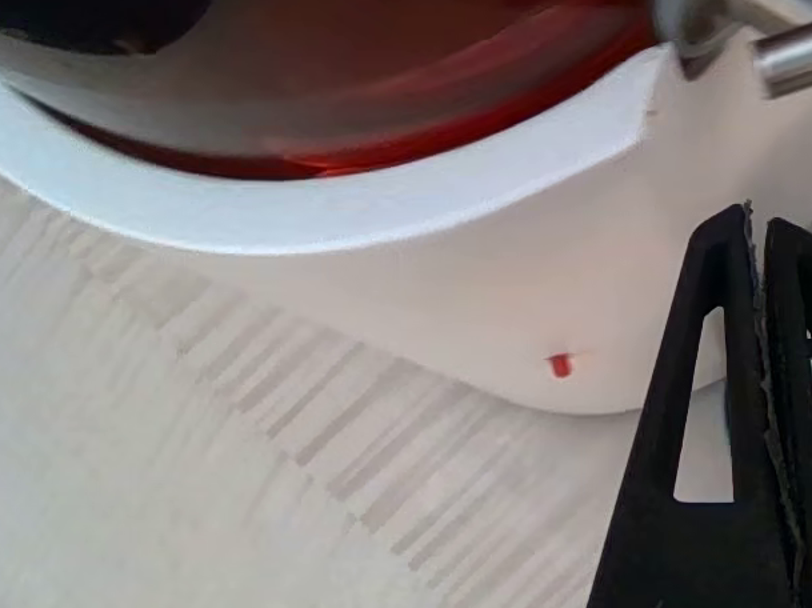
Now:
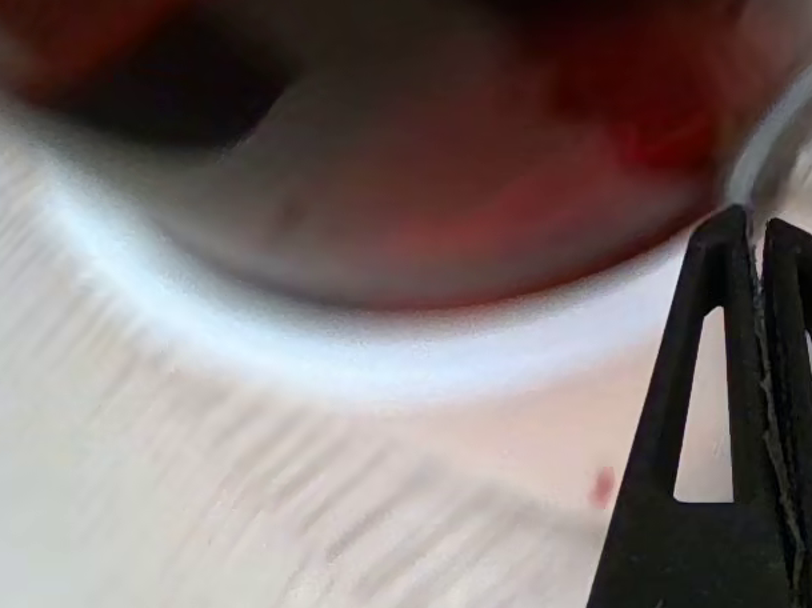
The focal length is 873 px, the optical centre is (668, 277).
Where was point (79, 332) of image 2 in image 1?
[28, 248]
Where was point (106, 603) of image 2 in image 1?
[81, 516]
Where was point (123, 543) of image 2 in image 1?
[93, 457]
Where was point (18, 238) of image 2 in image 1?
out of view
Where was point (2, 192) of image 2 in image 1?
out of view
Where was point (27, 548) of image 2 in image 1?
out of view
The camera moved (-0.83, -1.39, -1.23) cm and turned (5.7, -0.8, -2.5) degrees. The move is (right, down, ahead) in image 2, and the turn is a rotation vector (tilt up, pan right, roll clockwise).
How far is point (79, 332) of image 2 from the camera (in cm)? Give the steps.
Same point in image 1: (28, 248)
Lens distortion: small
Corrected for the turn = (28, 248) rotated by (-5.7, 0.8, 2.5) degrees = (46, 307)
Shift in x = 46 - 79 = -33 px
Pixels from centre = 46 - 668 = -622 px
Depth = (focal length * move right - pixels from centre * move ahead) / shift = (873 * (-0.83) - (-622) * (-1.23)) / (-33) = (-724.59 - 765.06) / (-33) = -1489.65 / (-33) = 45.1 cm
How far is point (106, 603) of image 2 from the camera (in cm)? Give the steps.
Same point in image 1: (81, 516)
Lens distortion: small
Corrected for the turn = (81, 516) rotated by (-5.7, 0.8, 2.5) degrees = (69, 583)
Shift in x = 69 - 106 = -37 px
Pixels from centre = 69 - 668 = -599 px
Depth = (focal length * move right - pixels from centre * move ahead) / shift = (873 * (-0.83) - (-599) * (-1.23)) / (-37) = (-724.59 - 736.77) / (-37) = -1461.36 / (-37) = 39.5 cm
